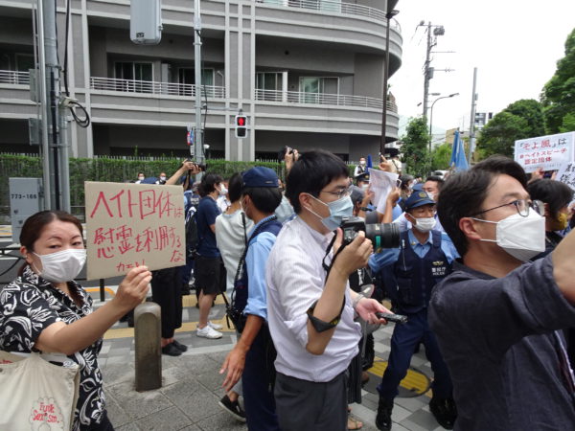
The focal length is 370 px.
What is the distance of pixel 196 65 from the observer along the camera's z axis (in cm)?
1191

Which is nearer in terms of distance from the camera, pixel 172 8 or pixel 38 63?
pixel 38 63

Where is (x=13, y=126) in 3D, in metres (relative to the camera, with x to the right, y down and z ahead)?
(-13.40, -4.34, 18.20)

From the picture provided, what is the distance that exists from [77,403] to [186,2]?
20.2 meters

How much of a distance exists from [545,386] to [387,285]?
219 cm

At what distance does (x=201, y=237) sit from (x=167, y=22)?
659 inches

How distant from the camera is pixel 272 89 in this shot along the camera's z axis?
21.2 meters

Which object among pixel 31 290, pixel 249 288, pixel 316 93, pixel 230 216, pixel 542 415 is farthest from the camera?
pixel 316 93

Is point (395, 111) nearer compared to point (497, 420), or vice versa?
point (497, 420)

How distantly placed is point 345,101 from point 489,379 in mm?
21681

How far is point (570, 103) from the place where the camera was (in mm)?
22219

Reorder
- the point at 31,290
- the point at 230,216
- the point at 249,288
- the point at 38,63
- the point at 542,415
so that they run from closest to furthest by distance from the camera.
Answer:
1. the point at 542,415
2. the point at 31,290
3. the point at 249,288
4. the point at 230,216
5. the point at 38,63

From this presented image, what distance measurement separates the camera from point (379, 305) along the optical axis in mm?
1841

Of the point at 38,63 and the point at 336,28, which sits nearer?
the point at 38,63

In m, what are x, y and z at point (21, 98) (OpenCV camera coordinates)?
(-11.97, -5.28, 16.72)

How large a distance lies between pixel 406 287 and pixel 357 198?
1.40m

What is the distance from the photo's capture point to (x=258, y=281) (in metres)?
2.16

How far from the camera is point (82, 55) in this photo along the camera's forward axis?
676 inches

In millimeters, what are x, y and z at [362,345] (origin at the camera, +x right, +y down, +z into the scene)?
(412, 711, 2035)

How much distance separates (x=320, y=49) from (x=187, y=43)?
7.25 meters

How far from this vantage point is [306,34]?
19.4m

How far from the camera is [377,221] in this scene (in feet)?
11.0

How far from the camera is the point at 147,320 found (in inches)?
129
